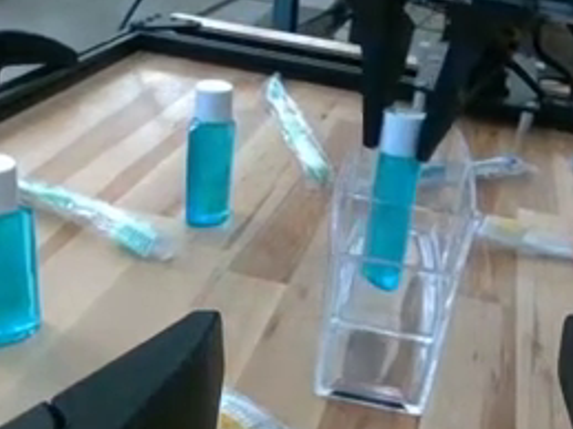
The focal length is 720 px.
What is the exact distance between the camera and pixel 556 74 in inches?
30.14

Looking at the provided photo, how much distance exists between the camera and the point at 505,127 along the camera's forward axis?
70.2cm

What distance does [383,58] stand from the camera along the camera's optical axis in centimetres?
33.8

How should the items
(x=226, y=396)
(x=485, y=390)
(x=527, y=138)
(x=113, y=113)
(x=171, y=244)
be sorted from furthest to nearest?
1. (x=527, y=138)
2. (x=113, y=113)
3. (x=171, y=244)
4. (x=485, y=390)
5. (x=226, y=396)

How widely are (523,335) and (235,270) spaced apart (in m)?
0.17

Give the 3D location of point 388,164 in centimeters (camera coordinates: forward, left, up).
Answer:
(34.3, -4.9, 2.4)

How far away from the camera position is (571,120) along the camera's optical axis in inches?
27.63

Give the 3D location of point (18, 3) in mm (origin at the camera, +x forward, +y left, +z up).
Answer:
(4257, 1536, 1217)

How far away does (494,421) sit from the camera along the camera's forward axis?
328 mm

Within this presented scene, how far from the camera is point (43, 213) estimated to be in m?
0.46

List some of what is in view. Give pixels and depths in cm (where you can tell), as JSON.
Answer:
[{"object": "clear station", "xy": [388, 304]}, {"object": "small blue bottle", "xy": [388, 213], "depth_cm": 34.4}]

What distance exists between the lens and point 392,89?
1.136 feet

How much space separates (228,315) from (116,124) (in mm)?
279

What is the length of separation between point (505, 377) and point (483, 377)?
0.48 inches

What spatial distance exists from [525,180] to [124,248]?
337mm

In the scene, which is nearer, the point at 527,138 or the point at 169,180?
the point at 169,180

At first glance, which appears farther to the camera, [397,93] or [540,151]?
[540,151]

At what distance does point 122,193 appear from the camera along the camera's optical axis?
0.50 metres
